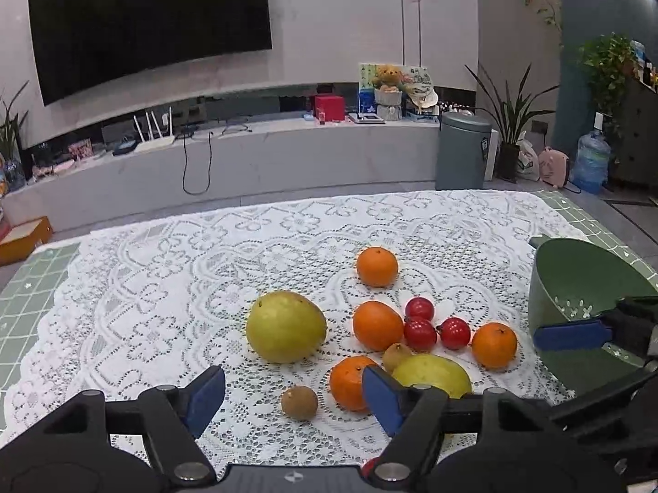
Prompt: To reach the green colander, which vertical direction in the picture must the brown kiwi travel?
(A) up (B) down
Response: (A) up

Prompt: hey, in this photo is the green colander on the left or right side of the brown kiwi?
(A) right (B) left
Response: (A) right

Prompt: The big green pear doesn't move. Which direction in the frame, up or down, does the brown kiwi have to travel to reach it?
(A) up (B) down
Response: (A) up

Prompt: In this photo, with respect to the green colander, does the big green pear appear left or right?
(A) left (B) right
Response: (A) left

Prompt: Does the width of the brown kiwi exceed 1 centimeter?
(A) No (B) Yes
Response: (B) Yes

